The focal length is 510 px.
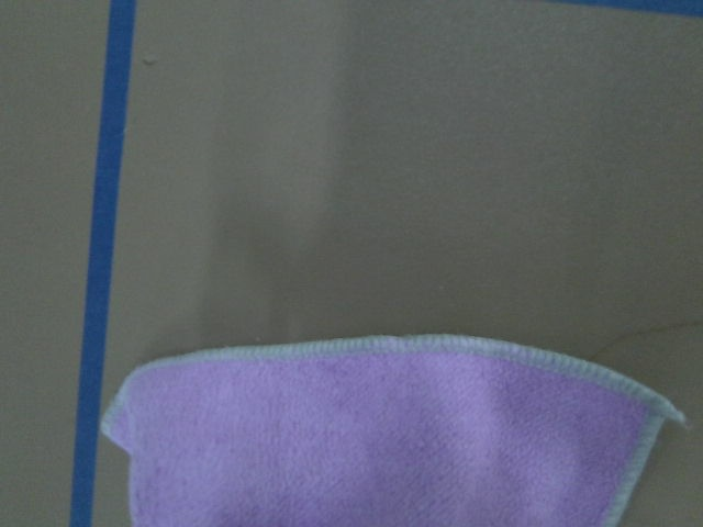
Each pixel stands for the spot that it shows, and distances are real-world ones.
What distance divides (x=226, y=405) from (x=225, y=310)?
35mm

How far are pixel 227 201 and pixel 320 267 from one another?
0.041 meters

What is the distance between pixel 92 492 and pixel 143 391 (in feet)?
0.191

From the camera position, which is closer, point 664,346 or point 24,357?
point 664,346

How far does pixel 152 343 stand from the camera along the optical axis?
195 millimetres

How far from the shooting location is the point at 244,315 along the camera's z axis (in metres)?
0.186

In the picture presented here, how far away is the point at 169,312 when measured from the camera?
0.191 metres

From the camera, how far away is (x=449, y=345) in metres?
0.169

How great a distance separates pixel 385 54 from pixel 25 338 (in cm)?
17.8

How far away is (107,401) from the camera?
202 mm

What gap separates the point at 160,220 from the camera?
0.187m

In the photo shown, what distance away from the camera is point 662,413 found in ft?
0.532

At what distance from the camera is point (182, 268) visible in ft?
0.617

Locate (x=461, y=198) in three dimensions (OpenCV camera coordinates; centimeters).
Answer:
(3.6, -2.1, 16.6)

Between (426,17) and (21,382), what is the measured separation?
0.690ft

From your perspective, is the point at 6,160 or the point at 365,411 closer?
the point at 365,411

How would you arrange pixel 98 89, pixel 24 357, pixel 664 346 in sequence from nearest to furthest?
pixel 664 346, pixel 98 89, pixel 24 357

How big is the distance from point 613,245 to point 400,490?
0.106 meters

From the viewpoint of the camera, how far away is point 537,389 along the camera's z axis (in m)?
0.165

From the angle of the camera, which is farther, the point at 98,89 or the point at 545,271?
the point at 98,89

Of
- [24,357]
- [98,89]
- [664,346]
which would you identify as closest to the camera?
[664,346]

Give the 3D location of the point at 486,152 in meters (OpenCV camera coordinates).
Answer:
(0.043, -0.035, 0.162)

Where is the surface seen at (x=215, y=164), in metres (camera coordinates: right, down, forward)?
(-0.049, -0.035, 0.180)
